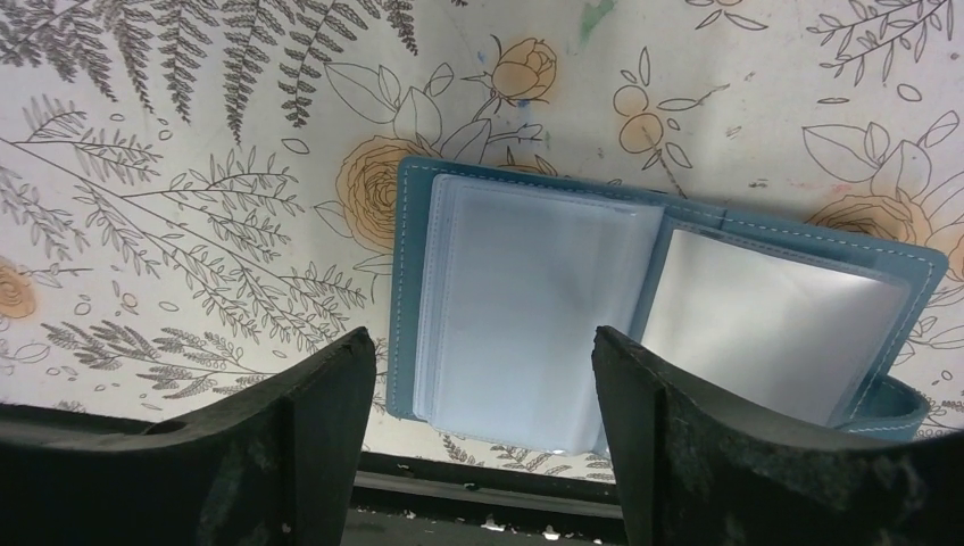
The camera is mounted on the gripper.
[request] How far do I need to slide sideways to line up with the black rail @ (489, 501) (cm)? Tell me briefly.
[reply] 0.2 centimetres right or so.
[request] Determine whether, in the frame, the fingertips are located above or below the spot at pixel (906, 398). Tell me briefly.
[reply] In the frame, the fingertips are above the spot at pixel (906, 398).
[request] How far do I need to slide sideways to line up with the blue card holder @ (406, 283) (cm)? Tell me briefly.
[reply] 2.7 centimetres left or so.
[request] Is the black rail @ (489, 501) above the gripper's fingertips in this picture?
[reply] No.
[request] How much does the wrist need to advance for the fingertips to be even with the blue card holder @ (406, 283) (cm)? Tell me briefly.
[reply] 2.5 centimetres from the fingertips.
